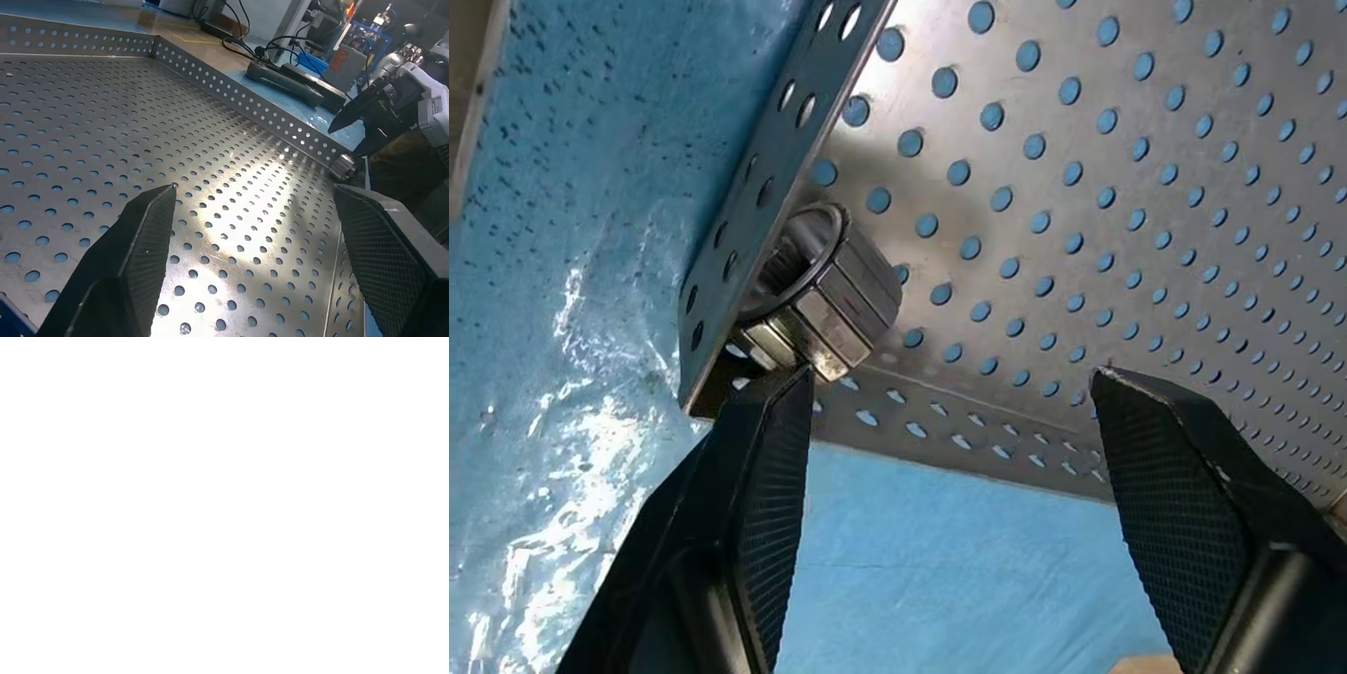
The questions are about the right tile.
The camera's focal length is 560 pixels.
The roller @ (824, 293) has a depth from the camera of 10.6 centimeters.
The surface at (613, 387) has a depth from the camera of 13.8 centimeters.
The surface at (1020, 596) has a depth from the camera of 25.7 centimeters.
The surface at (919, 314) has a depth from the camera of 16.0 centimeters.
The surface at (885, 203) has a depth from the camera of 13.8 centimeters.
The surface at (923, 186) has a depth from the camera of 14.0 centimeters.
